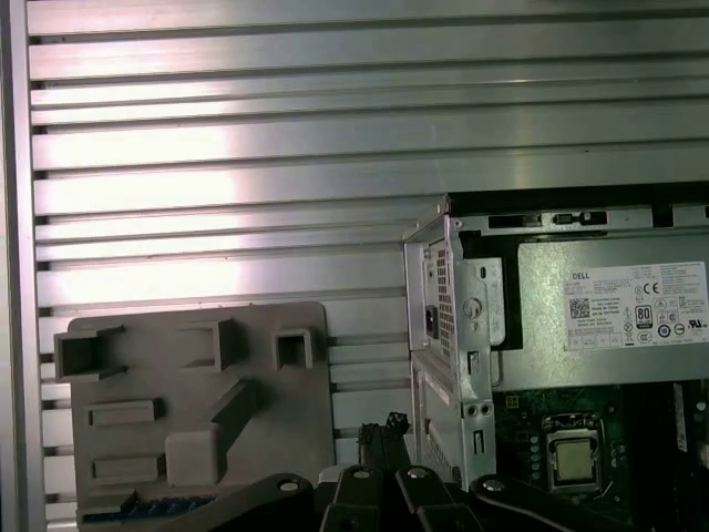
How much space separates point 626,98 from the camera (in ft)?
1.287

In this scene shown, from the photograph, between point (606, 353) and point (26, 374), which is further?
point (26, 374)

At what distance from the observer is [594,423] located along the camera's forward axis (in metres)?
0.363

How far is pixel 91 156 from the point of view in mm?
381

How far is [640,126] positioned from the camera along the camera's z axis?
392 millimetres

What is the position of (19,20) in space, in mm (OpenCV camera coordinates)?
(-297, -221, 384)

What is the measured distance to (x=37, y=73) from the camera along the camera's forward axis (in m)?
0.382

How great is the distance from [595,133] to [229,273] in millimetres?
349

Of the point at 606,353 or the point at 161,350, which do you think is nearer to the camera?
the point at 606,353

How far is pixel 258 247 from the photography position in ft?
1.254

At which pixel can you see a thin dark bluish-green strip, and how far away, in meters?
(155, 505), 0.354 meters

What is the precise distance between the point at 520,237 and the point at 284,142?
9.48 inches

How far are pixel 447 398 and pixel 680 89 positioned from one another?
1.228 ft

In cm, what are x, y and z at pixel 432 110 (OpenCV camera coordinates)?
(6.9, -14.3, 38.8)

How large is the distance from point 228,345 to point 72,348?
122 millimetres

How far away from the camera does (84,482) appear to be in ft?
1.192

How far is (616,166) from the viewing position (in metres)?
0.390

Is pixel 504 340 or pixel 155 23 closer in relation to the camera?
pixel 504 340
